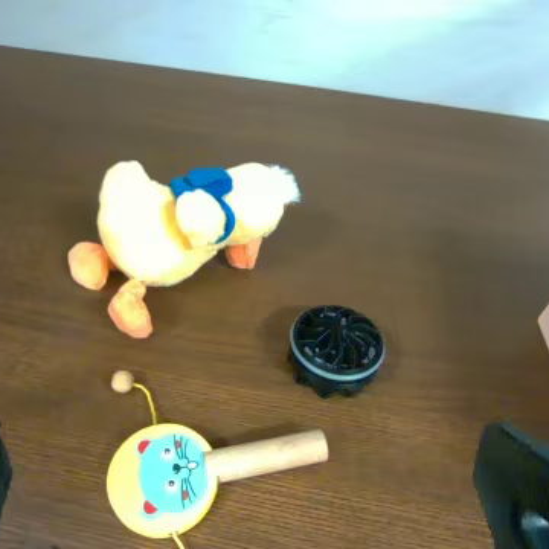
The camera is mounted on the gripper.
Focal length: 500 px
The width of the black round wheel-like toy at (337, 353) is 5.1cm.
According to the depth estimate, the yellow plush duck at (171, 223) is 28.0cm from the camera.
